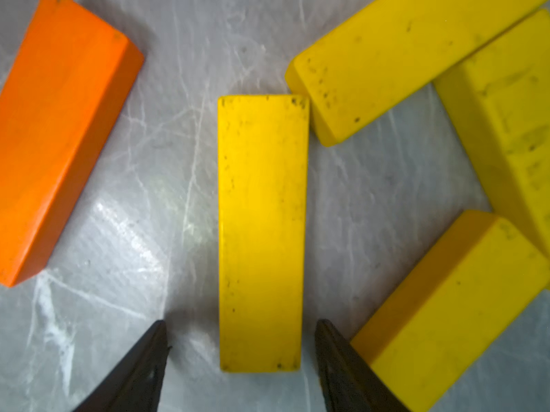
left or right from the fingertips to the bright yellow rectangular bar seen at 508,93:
right
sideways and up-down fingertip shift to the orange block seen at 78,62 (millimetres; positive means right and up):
-53, 92
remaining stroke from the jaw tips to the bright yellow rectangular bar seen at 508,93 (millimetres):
20
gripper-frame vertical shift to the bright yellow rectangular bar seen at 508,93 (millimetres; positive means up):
84
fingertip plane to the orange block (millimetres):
22
